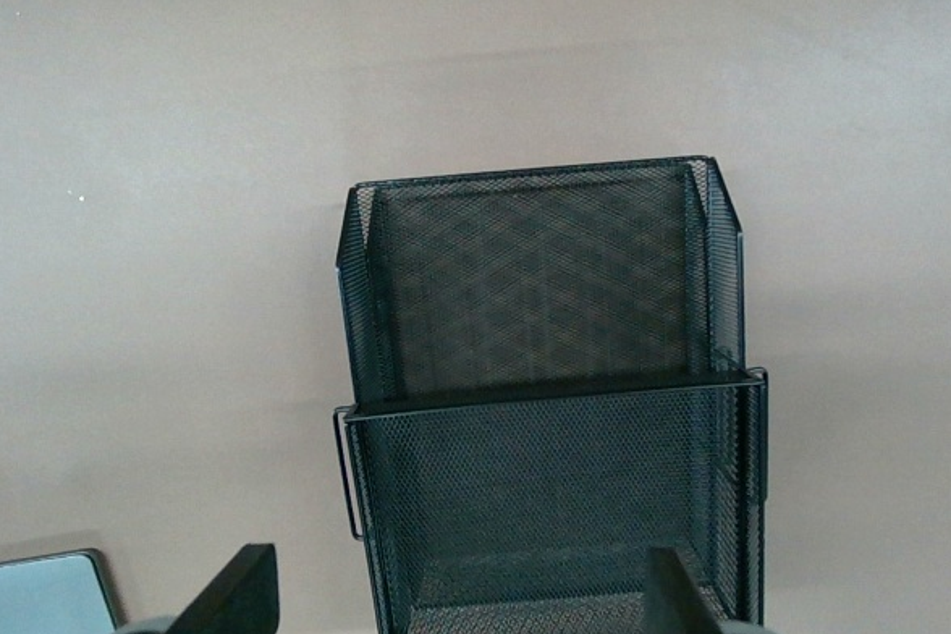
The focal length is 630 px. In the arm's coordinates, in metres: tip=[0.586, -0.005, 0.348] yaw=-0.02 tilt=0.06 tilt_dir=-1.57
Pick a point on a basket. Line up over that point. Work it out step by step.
Basket: at (557, 421)
Going straight down, the gripper lands at: (490, 335)
Offset right in the picture ≈ 0.054 m
Offset up in the picture ≈ -0.072 m
Picture right, in the arm's axes = (cos(yaw), sin(yaw)) = (cos(-0.02), sin(-0.02)) = (1.000, -0.020)
Picture up, in the arm's axes = (-sin(yaw), cos(yaw)) = (0.020, 1.000)
Move = offset right · picture right + offset up · picture up = 0.054 · (1.000, -0.020) + (-0.072) · (0.020, 1.000) = (0.053, -0.073) m
New position = tip + move = (0.586, -0.005) + (0.053, -0.073) = (0.639, -0.078) m
Length of the move = √(0.053² + (-0.073)²) = 0.090 m
Lined up before moving (within 0.02 m)? 0.090 ≥ 0.02, so no
